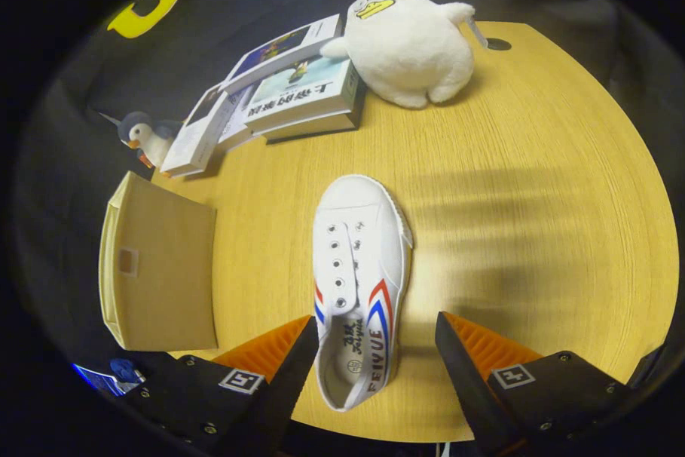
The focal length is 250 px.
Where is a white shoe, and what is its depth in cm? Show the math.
Pixel: (357, 280)
Edges: (314, 293), (405, 293)
Size in the image = 405 - 314 = 91 px
Actual size: about 7.7 cm
Distance from the camera = focal length * actual size / size in the image = 250 * 7.7 / 91 = 21.2 cm
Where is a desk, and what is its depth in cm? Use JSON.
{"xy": [527, 167], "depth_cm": 21.8}
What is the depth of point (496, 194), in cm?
22.1
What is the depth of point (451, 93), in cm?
25.4
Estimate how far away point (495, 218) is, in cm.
21.3
